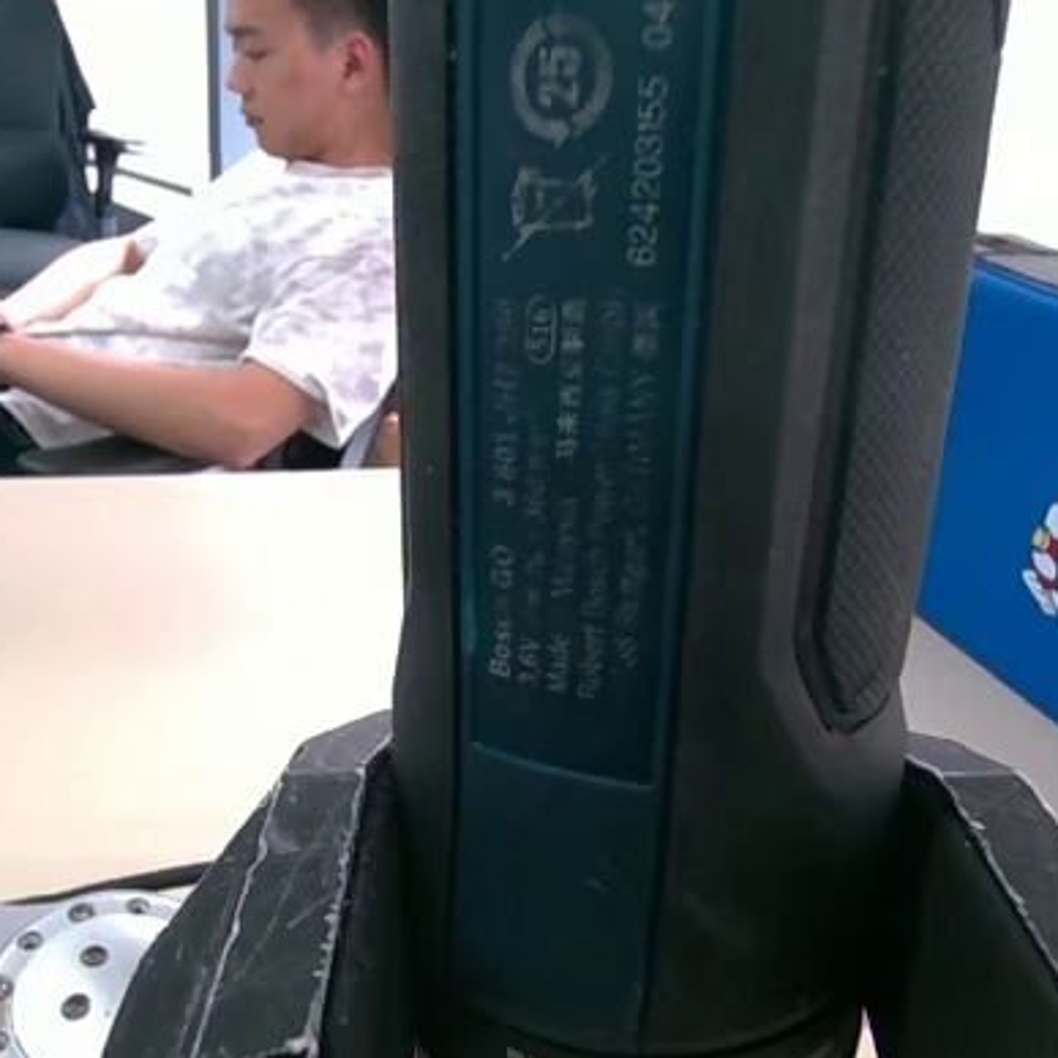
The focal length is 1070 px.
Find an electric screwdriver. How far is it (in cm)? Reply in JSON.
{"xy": [693, 194], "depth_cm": 5.5}
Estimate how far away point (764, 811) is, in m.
0.07
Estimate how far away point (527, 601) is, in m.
0.06
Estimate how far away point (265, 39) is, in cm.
111.2
